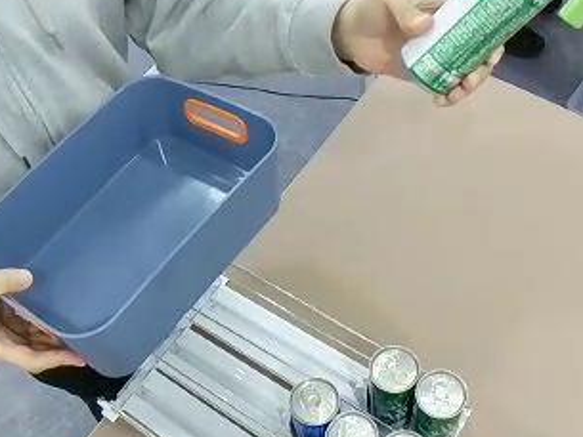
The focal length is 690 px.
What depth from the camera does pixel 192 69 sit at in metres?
0.77

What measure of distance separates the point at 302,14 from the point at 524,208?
47.1cm

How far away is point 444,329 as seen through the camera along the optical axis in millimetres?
844

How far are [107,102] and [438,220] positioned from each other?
0.48 meters

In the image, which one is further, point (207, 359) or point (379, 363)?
point (207, 359)

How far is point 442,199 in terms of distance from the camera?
0.96 meters

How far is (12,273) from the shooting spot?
56.5 cm

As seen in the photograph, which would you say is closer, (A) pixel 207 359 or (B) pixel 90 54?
(B) pixel 90 54

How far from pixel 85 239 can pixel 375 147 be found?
486 mm

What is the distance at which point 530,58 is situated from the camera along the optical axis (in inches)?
95.03

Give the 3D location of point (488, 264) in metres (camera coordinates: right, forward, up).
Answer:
(0.263, 0.894, -0.057)

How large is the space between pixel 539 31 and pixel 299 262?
2010 mm

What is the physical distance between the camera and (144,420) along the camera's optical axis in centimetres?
80.3

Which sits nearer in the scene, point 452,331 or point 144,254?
point 144,254

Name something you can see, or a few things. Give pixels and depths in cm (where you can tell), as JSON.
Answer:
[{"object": "white wire dispenser", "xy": [211, 348]}, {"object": "empty blue bin", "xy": [127, 214], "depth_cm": 71.5}]

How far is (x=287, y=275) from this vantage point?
909 millimetres

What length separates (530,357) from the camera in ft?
2.67

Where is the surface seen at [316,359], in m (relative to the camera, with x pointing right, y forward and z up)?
(0.031, 0.832, -0.173)
